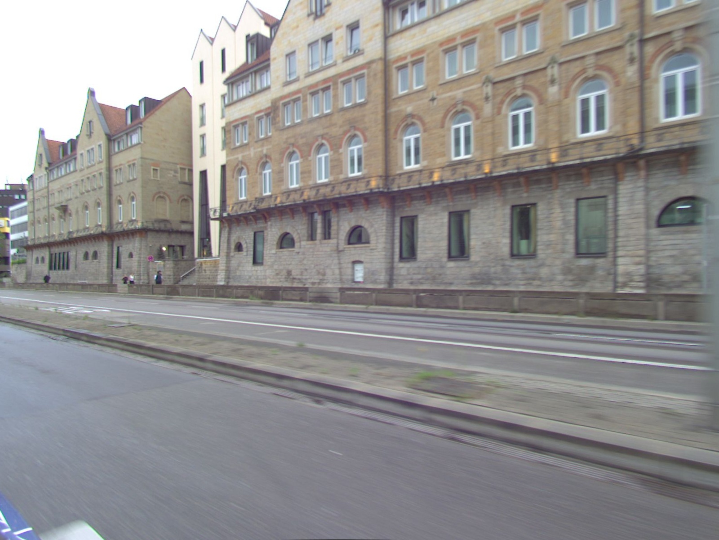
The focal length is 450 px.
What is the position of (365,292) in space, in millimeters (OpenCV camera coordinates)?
(248, 988, 20528)

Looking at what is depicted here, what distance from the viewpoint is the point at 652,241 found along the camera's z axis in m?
17.0

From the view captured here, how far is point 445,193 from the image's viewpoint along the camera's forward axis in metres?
22.4

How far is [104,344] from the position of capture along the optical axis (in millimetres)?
9750

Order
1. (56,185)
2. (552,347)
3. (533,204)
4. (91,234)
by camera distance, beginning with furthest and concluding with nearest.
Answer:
(56,185), (91,234), (533,204), (552,347)

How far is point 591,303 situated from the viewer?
14738mm

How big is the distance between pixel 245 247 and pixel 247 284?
2.66 m

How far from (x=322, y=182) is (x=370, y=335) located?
1717 cm

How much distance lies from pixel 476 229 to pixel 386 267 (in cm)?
515

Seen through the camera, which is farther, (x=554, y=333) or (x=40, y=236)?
(x=40, y=236)

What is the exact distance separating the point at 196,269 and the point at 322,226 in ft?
52.7

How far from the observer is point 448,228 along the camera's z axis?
22.3 meters

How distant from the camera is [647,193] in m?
17.1

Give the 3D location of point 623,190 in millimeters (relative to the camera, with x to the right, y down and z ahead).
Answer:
(10035, -2937, 17499)

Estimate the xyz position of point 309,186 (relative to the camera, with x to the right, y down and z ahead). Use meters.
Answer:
(-3.13, -5.03, 27.80)

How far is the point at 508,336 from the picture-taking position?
11636mm

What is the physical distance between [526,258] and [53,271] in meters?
62.6

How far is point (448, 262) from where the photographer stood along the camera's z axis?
72.8 ft

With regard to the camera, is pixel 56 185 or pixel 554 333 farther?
pixel 56 185

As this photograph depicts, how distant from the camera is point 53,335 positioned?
471 inches

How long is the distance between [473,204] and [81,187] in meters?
49.5

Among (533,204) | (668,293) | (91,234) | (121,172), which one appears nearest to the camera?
(668,293)

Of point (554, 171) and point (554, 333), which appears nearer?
point (554, 333)
